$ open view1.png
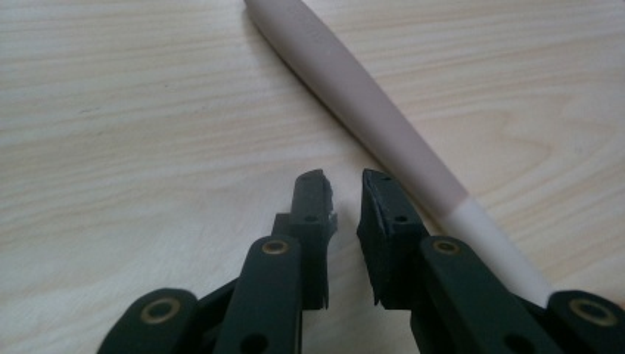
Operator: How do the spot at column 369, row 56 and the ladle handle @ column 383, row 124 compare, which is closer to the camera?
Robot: ladle handle @ column 383, row 124
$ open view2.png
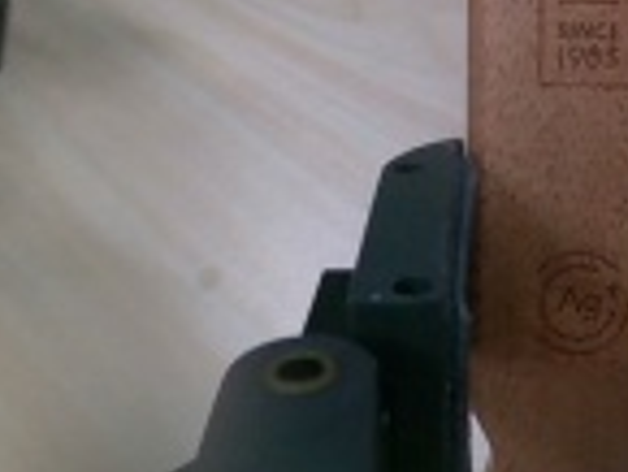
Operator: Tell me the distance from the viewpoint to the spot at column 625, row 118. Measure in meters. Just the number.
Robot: 0.088
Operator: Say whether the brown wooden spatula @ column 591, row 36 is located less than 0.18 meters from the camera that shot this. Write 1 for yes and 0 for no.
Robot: 1
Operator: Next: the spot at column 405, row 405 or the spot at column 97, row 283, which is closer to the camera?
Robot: spot at column 405, row 405
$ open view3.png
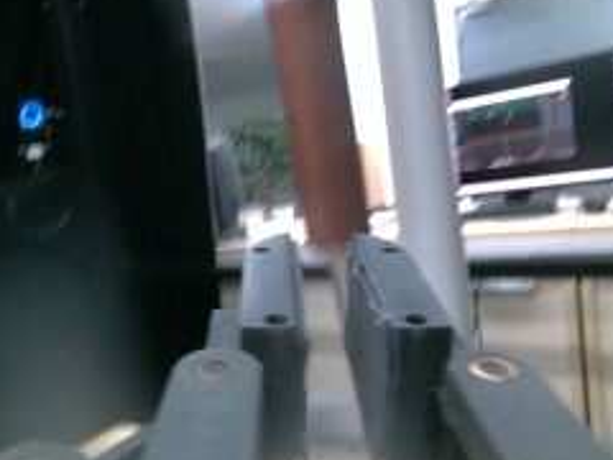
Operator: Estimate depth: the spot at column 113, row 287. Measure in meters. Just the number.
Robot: 1.544
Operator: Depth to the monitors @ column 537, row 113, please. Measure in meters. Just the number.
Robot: 1.617
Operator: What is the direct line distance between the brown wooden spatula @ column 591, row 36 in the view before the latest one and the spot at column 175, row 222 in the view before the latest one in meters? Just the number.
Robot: 0.183
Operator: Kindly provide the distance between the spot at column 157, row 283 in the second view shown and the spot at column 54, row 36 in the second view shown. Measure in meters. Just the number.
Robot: 0.112
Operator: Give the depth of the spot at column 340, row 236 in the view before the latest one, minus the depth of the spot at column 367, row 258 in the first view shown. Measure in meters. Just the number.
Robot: 0.141
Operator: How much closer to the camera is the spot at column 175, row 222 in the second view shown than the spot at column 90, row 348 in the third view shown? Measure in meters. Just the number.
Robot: 1.356
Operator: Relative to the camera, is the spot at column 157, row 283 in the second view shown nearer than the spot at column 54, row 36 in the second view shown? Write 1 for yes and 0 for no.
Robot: 1
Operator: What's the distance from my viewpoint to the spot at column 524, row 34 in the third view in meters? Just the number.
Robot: 3.984
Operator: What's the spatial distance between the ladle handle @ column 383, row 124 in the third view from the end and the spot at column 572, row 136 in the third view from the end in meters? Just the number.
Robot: 0.100
